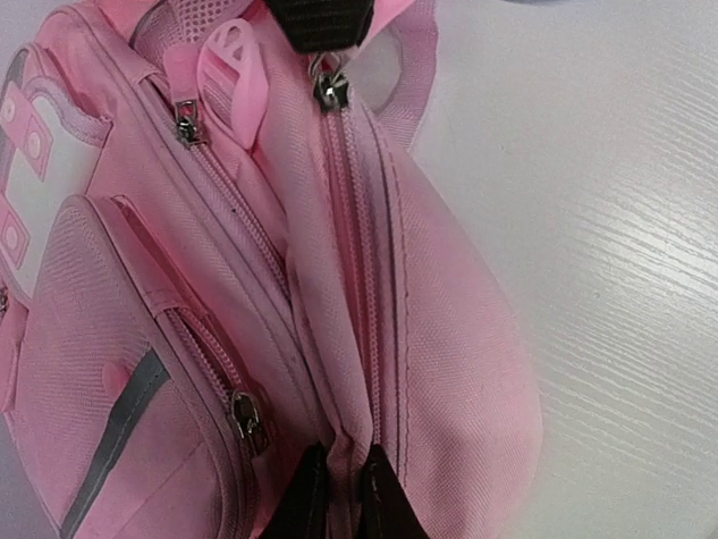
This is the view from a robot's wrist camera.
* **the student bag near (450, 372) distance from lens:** 10 cm
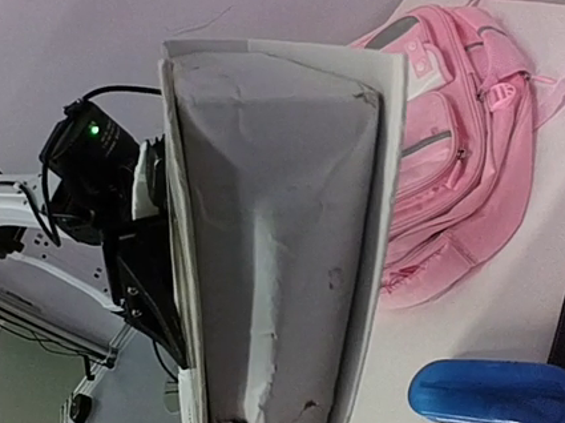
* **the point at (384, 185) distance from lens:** 8 cm
